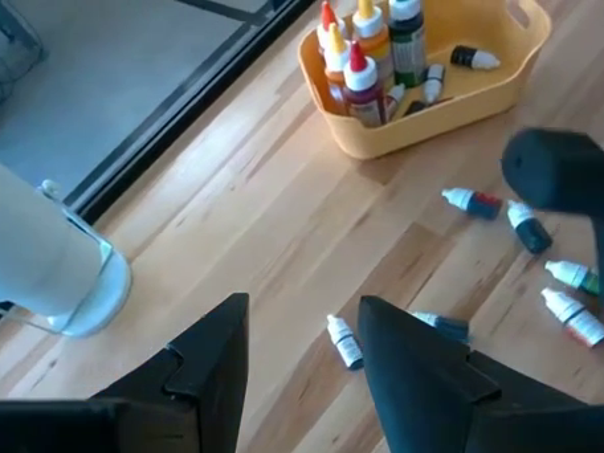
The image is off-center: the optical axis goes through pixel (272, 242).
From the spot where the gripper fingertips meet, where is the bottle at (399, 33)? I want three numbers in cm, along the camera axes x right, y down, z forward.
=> (11.4, -22.1, 30.4)
